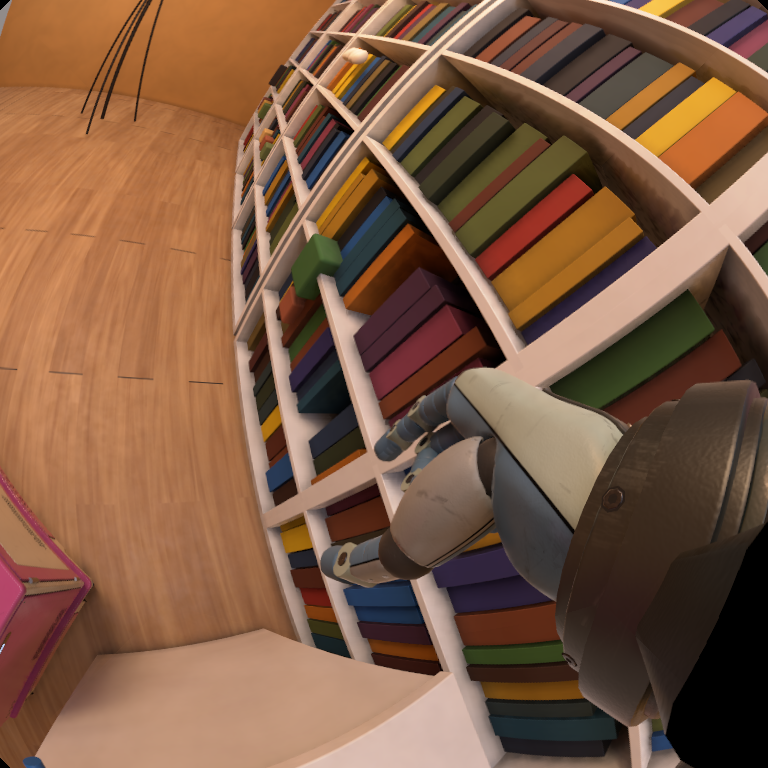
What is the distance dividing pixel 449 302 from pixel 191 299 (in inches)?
47.59

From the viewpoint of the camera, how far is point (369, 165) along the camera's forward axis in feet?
2.326

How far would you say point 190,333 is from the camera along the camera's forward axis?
1145 millimetres

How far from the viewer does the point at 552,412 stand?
0.065 m

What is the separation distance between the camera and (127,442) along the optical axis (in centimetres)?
79.4

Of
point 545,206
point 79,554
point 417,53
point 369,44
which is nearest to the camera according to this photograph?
point 545,206

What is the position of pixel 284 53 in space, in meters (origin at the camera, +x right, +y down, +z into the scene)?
(-1.012, -3.362, 1.928)

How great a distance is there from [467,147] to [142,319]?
1.254 metres

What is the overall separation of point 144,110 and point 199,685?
388.6cm

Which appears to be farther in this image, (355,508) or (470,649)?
(355,508)

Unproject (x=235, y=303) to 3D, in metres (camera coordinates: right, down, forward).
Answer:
(-0.675, -0.366, 1.332)

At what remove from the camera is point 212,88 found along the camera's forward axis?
1993 mm

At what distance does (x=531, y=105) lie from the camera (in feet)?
1.347

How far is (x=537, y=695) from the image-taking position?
316 mm

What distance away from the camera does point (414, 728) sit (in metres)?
0.220

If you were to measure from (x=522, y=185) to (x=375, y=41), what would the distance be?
109.7cm

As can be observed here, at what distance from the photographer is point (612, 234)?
309 mm

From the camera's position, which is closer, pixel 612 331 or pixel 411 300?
pixel 612 331

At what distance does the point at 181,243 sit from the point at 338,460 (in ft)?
4.652

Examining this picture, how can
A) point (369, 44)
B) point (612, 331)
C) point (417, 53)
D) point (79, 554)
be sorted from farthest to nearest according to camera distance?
point (369, 44), point (417, 53), point (79, 554), point (612, 331)

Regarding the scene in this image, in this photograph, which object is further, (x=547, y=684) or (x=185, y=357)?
(x=185, y=357)

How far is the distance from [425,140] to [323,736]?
3.349 ft

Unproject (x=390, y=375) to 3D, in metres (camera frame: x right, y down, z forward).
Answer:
(0.012, -0.016, 0.615)
